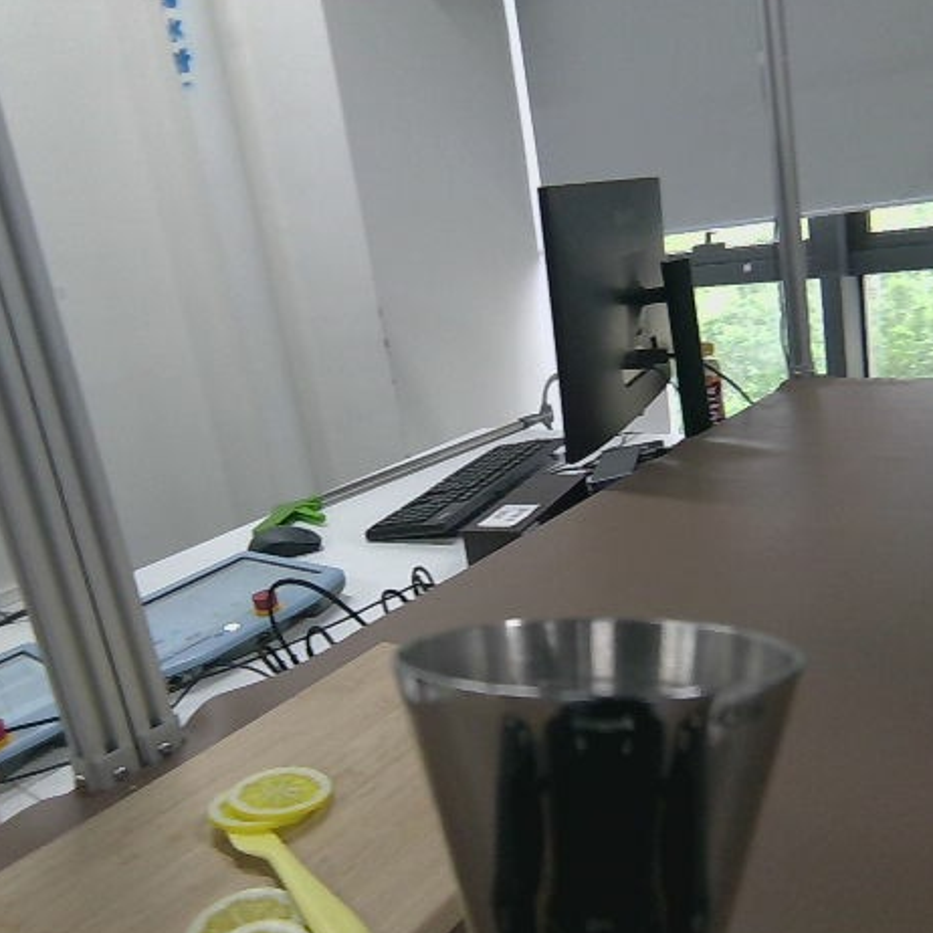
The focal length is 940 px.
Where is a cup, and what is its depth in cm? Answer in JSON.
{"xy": [596, 752], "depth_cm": 14.6}
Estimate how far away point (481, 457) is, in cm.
159.1
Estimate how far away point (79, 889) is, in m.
0.488
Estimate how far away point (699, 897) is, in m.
0.154
